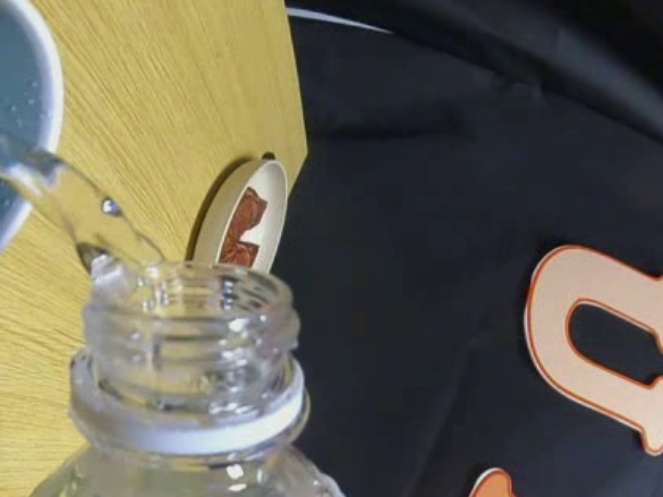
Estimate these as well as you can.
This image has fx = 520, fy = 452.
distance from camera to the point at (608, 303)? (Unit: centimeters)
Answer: About 72.0 cm from the camera.
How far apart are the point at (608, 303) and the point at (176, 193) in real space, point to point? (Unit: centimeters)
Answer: That's roughly 64.6 cm.
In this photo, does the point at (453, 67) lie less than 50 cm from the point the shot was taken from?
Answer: No
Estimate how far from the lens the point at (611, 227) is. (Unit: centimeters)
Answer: 80.2 cm, roughly.
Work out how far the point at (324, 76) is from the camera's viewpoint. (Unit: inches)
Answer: About 36.6 in from the camera.
